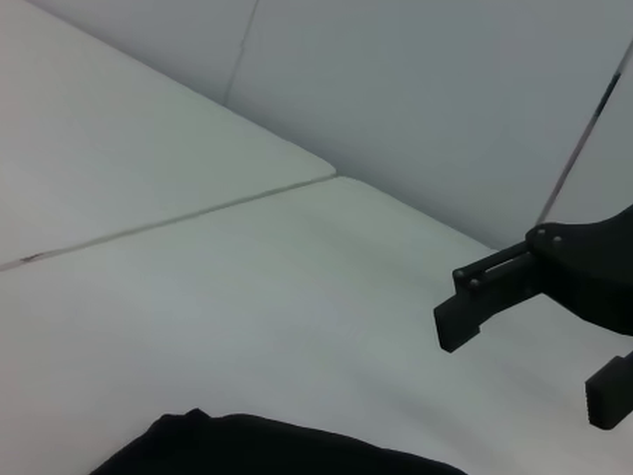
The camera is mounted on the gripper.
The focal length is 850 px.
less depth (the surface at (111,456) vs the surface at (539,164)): surface at (111,456)
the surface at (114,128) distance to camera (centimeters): 74
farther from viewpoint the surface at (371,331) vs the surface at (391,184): surface at (391,184)
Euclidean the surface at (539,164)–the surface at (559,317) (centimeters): 17
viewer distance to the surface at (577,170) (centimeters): 81
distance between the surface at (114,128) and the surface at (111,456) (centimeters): 42
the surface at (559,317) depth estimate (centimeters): 72
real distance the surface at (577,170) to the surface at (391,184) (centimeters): 18
